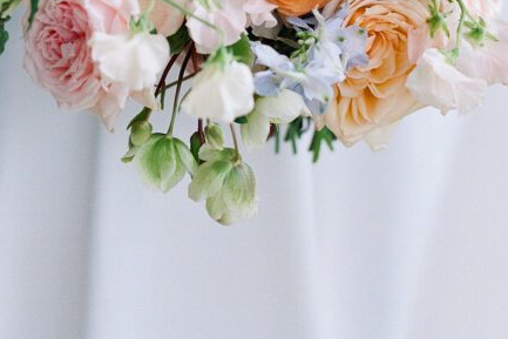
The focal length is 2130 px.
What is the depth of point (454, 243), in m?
1.529
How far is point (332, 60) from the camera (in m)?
1.136
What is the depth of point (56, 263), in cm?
144.9
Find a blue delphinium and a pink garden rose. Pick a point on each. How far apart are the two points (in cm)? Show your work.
Blue delphinium: at (311, 60), depth ~ 113.8 cm
Pink garden rose: at (78, 24), depth ~ 112.7 cm
Gap across the image ~ 12.6 cm
Depth gap = 113.8 - 112.7 = 1.1 cm
Distance = sqrt(gap across the image**2 + depth gap**2) = sqrt(12.6**2 + 1.1**2) = 12.6 cm
